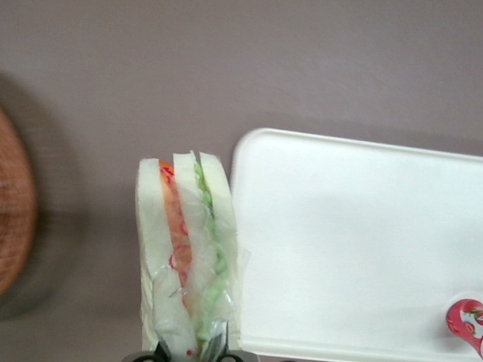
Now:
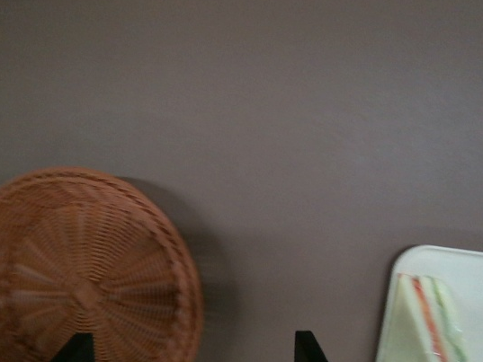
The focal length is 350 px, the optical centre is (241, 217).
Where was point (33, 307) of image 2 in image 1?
out of view
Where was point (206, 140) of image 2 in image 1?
[39, 17]
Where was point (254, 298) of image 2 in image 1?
[104, 192]
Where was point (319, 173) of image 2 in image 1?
[163, 58]
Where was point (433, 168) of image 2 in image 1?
[274, 54]
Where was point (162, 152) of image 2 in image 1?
out of view
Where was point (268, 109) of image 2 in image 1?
out of view
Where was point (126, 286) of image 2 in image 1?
out of view
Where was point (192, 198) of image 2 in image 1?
[30, 85]
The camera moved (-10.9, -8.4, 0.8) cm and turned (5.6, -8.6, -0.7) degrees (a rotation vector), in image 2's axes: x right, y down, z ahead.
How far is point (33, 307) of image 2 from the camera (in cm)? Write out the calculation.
Match in image 1: out of view, so can't triangulate
Estimated depth ≈ 42.8 cm
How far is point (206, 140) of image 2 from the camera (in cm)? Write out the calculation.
Match in image 1: (39, 17)
Lens distortion: small
Without the rotation = (39, 17) rotated by (-5.6, 8.6, 0.7) degrees = (113, 70)
Disparity in x = 113 − 206 = -93 px
Pixels from centre = 113 − 241 = -128 px
Depth = (focal length × move right − pixels from centre × move ahead) ÷ disparity = (350 × (-10.9) − (-128) × 0.8) ÷ (-93) = (-3815 − (-102.4)) ÷ (-93) = -3712.6 ÷ (-93) = 39.9 cm
